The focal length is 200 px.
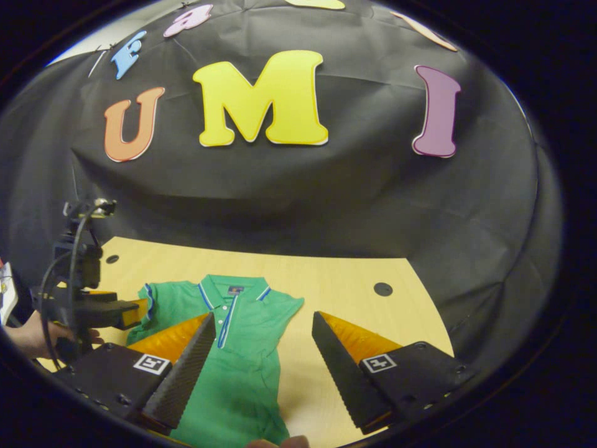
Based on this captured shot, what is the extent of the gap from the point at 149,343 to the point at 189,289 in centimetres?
38.4

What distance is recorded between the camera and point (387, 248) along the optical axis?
593 millimetres

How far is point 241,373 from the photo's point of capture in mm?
237

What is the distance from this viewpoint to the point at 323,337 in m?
0.12

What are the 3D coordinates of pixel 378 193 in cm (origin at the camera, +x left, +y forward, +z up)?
(-21.6, 49.6, 9.2)

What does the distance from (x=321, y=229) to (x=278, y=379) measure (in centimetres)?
44.4

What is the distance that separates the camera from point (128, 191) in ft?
1.69

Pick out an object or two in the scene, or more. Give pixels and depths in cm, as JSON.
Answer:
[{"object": "wooden table", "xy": [348, 280], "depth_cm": 50.2}]

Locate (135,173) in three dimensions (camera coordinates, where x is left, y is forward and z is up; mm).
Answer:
(531, 479, 203)

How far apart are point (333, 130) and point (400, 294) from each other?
0.49 meters

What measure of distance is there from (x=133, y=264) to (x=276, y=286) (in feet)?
1.46

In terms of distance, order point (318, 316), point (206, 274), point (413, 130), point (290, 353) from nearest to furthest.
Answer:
1. point (318, 316)
2. point (290, 353)
3. point (413, 130)
4. point (206, 274)

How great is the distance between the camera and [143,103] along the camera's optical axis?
367 mm

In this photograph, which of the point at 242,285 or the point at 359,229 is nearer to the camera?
the point at 242,285

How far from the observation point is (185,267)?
0.48 meters

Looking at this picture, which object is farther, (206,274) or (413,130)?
(206,274)

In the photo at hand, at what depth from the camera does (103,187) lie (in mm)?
499

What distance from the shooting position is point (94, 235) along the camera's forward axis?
0.57 meters
